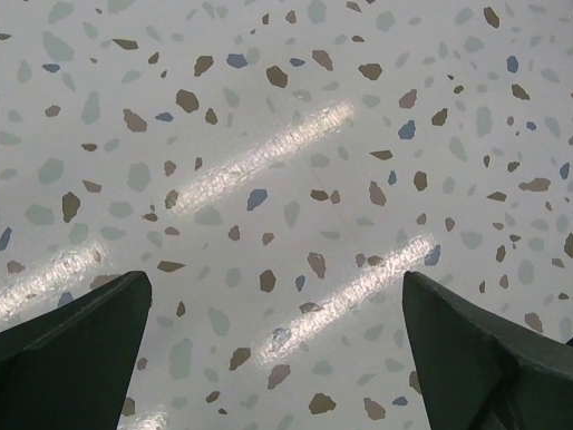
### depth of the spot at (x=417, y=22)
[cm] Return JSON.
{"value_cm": 36.0}

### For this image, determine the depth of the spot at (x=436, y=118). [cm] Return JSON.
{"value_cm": 35.4}

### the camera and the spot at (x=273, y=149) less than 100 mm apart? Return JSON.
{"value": false}

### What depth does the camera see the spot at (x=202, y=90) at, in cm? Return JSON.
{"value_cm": 32.3}

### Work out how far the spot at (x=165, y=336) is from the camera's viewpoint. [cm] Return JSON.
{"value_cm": 30.3}

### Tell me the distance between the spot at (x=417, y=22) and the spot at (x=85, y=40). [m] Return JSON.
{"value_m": 0.263}

